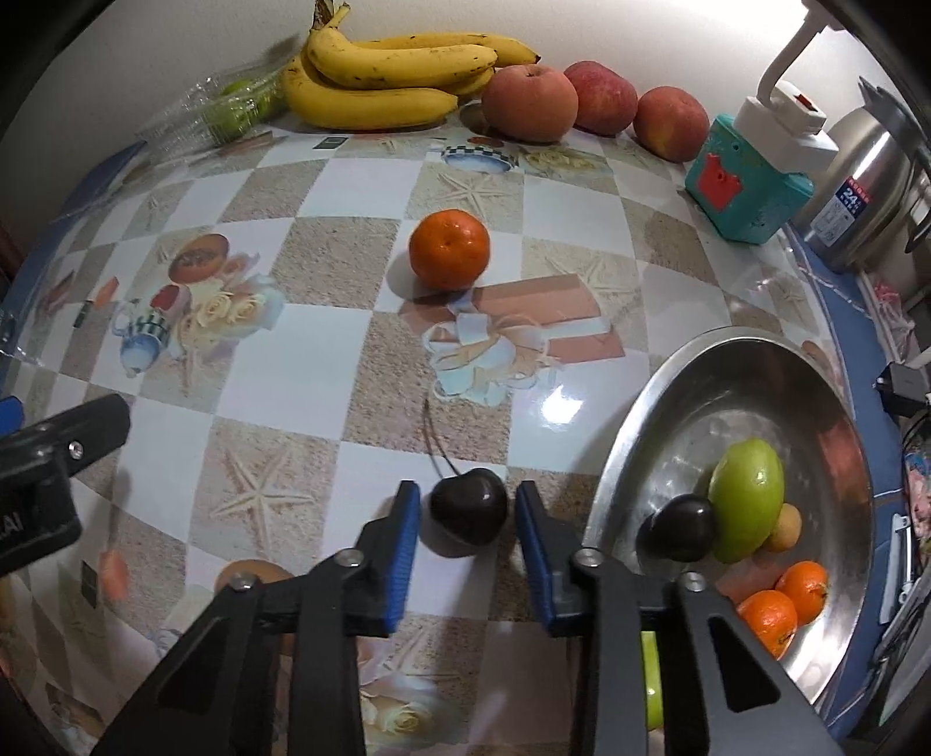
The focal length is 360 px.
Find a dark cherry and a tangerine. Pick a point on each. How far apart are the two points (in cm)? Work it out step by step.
Dark cherry: at (470, 502), depth ≈ 11.4 cm
Tangerine: at (451, 245), depth ≈ 13.9 cm
Offset in the image plane ≈ 9.8 cm
Depth offset = 13.9 − 11.4 = 2.5 cm
Distance = √(offset in the image plane² + depth offset²) = √(9.8² + 2.5²) = 10.1 cm
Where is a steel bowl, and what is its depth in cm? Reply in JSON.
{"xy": [735, 384], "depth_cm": 14.5}
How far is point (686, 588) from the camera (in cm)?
6.2
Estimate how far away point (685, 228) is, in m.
0.198
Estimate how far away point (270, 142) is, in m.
0.214
